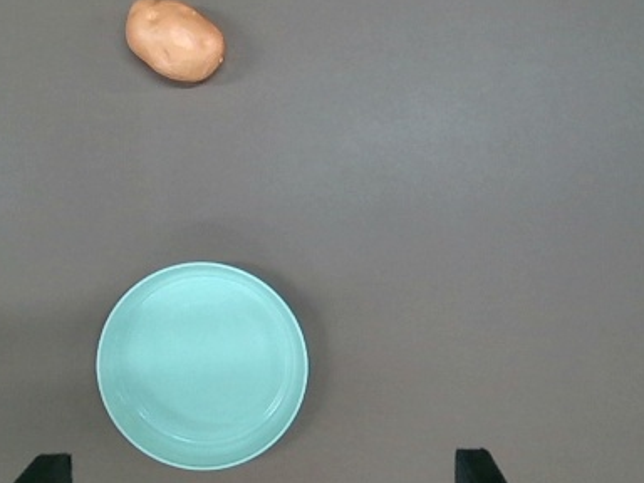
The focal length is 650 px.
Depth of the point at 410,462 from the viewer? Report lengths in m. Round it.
Approx. 0.64 meters
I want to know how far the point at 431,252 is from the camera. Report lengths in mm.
Approx. 631 millimeters
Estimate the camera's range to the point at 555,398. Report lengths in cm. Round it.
Approx. 64 centimeters
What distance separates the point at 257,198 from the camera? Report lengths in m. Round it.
Approx. 0.62 meters
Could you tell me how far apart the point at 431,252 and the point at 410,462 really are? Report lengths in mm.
Approx. 209 millimeters
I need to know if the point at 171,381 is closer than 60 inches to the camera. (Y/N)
Y
